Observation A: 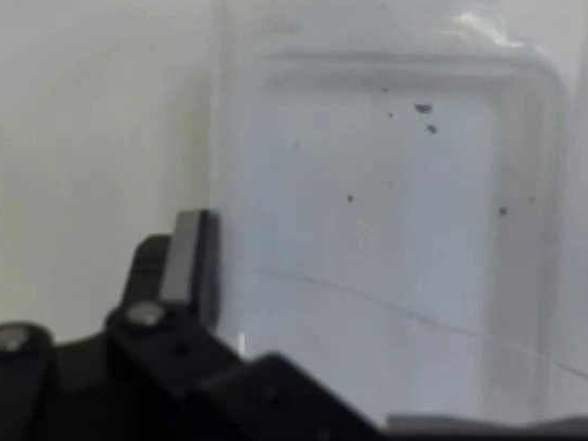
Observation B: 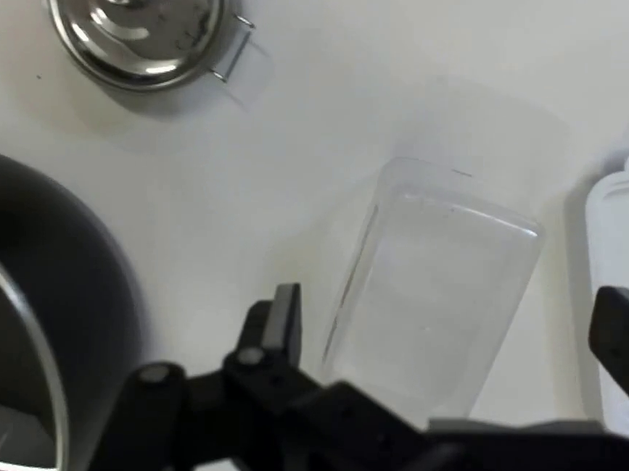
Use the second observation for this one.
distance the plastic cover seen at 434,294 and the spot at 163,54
20.8 cm
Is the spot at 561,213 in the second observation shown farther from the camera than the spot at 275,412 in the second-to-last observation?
yes
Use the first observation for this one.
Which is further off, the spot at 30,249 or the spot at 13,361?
the spot at 30,249
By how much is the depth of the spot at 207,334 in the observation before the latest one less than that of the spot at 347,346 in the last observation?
23.1 cm
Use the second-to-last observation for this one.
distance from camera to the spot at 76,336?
26.8 cm
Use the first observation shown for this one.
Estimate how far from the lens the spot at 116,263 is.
26.2 cm
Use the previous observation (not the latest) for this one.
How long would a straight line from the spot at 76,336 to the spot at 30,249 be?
3.3 cm
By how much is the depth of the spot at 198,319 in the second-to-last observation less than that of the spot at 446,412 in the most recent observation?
22.3 cm
